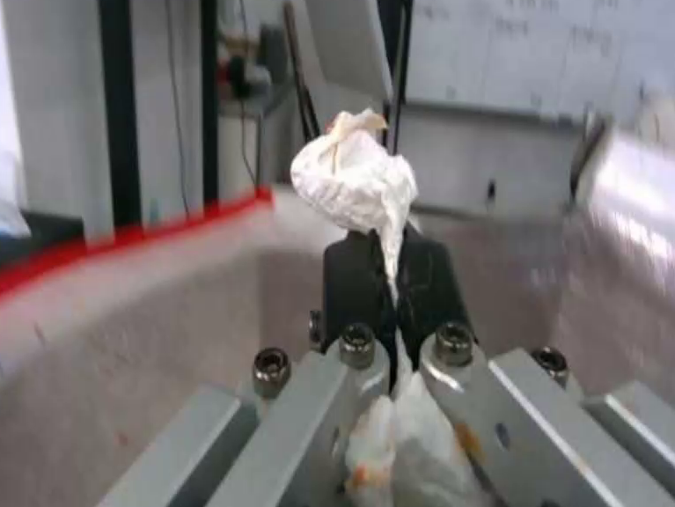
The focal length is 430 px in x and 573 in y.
(1) Nearer to camera: the point at <247, 154>, or the point at <456, 81>?
1. the point at <247, 154>
2. the point at <456, 81>
Solution: 1
(2) How far off is the point at <456, 81> from the point at <481, 123>?
1. 17 centimeters
2. 37 centimeters
3. 8 centimeters
4. 77 centimeters
Solution: 2
(3) From the camera, how far is the point at <263, 40>?
1. 231 centimeters
2. 119 centimeters
Solution: 1
(4) the depth at the point at <456, 56>?
1. 486 centimeters
2. 128 centimeters
3. 250 centimeters
Solution: 3
(5) how far is the point at <247, 154> from the point at <456, 56> in real life
1. 83 centimeters
2. 28 centimeters
3. 48 centimeters
4. 142 centimeters
Solution: 4
(6) Depth of the point at <481, 123> from the viewer?
1. 158 centimeters
2. 278 centimeters
Solution: 2
